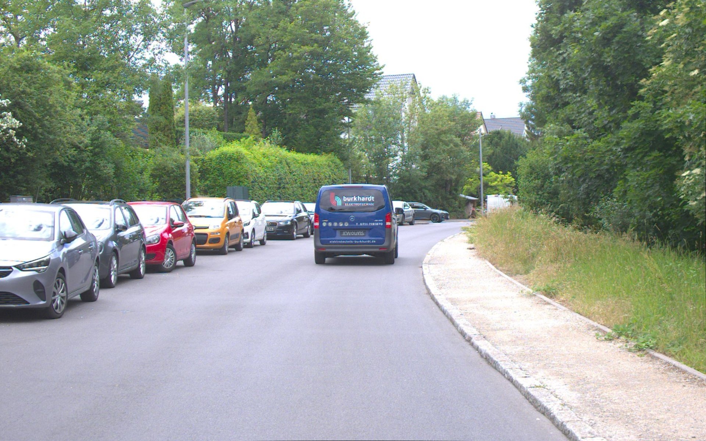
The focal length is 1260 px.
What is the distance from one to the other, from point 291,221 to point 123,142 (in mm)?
11465

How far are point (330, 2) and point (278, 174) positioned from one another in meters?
17.7

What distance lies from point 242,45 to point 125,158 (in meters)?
40.8

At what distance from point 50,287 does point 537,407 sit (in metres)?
7.90

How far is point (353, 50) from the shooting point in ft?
242

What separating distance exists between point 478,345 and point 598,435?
550cm

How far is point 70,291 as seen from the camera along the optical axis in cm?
1589

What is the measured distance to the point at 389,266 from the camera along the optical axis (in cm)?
2794

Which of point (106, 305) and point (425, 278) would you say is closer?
point (106, 305)

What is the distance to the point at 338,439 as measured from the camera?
809 centimetres

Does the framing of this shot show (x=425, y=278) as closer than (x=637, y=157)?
No

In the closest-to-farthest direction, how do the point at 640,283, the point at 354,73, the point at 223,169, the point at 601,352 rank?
the point at 601,352 → the point at 640,283 → the point at 223,169 → the point at 354,73

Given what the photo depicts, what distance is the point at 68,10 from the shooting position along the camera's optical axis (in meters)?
38.3

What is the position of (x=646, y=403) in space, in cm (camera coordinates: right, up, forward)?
(216, -136, 919)

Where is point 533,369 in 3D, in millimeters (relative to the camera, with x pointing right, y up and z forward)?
(1629, -1355, 11210)

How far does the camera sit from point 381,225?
28.1 meters

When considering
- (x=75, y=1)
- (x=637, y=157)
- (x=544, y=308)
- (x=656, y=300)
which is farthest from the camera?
(x=75, y=1)

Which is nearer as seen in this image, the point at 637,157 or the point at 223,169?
the point at 637,157

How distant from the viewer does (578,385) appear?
1025 centimetres

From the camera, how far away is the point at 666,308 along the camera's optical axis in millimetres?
13572

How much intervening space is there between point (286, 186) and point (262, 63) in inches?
755

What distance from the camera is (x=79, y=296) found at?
16234 mm

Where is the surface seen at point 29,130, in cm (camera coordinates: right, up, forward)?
(-715, 190, 2805)
